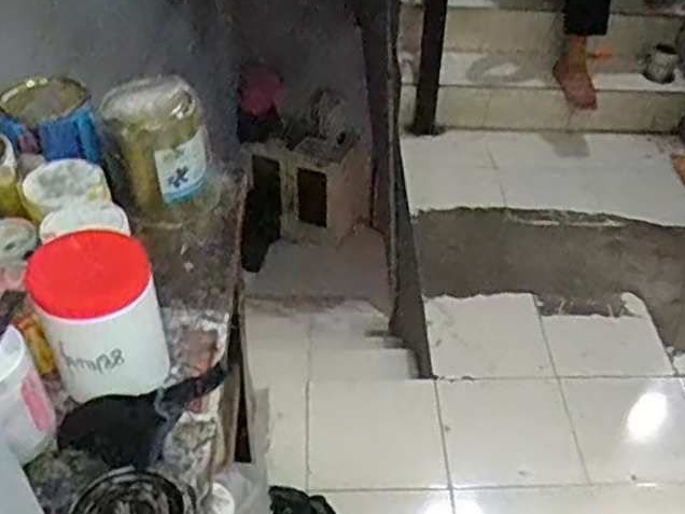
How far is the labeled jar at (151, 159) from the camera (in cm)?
90.0
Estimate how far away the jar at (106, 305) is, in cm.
70.3
